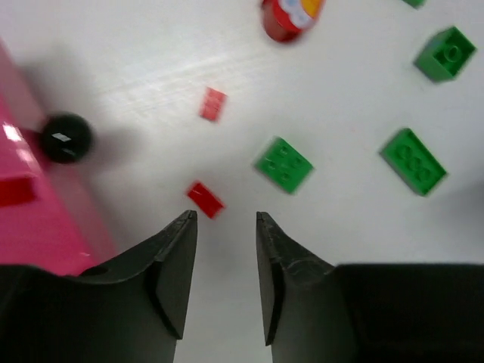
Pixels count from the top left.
If this scene were split into depth-ordered layers for compositing, would the layer for the small red lego at (199, 193) sit above the layer for the dark knob? Answer: No.
To nest the small red lego at (199, 193) onto the dark knob, which horizontal direction must the small red lego at (199, 193) move as the camera sees it: left or right? Answer: Left.
To drag the dark knob away from the small red lego at (199, 193), should I pull it leftward in the picture? Answer: Yes.
Judging sizes from this photo as if everything were the same distance away, would you underestimate or overestimate the size of the small red lego at (199, 193) relative to the dark knob? Answer: Underestimate.
